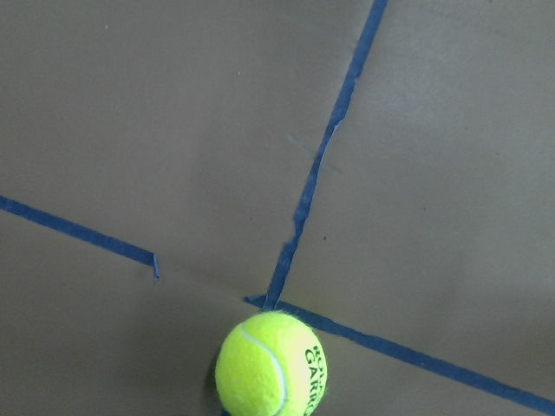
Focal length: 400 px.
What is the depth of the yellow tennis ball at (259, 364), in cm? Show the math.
Actual size ≈ 6.6 cm
Endpoints: (216, 364), (326, 364)
Apparent size = 326 - 216 = 110 px
Distance from the camera = focal length * actual size / apparent size = 400 * 6.6 / 110 = 24.0 cm
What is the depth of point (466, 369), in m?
0.278
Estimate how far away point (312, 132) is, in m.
0.296
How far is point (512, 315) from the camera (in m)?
0.279
